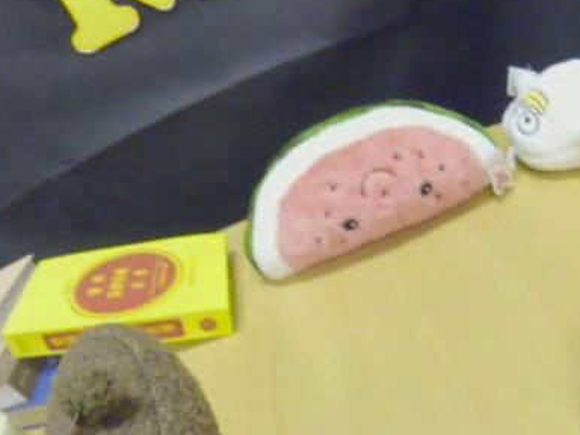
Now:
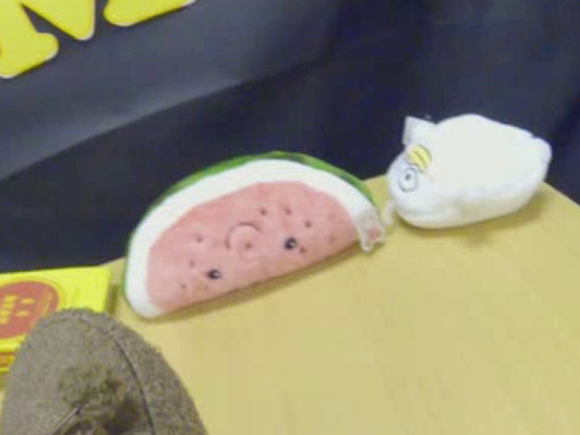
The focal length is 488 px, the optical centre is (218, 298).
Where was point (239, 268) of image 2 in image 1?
[375, 216]
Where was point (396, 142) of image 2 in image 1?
[499, 93]
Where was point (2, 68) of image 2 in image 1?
[82, 43]
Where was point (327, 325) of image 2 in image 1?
[478, 270]
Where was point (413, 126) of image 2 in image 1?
[516, 75]
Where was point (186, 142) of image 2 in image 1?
[281, 108]
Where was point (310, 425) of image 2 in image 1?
[491, 368]
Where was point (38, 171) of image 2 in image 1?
[132, 146]
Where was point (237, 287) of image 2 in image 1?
[373, 238]
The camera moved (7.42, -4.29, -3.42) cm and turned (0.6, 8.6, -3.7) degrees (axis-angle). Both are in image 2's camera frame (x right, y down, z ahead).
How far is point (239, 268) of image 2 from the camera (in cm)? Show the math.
Same point in image 1: (375, 216)
Lens distortion: too large to triangulate
Estimated depth ≈ 54.0 cm
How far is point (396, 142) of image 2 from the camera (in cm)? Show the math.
Same point in image 1: (499, 93)
Lens distortion: too large to triangulate
Estimated depth ≈ 77.4 cm
